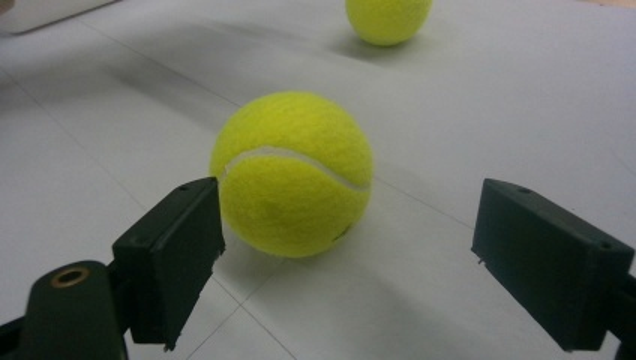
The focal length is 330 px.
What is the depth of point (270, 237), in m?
0.12
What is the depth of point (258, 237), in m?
0.12
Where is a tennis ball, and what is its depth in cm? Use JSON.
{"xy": [293, 162], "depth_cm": 11.1}
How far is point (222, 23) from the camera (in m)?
0.33
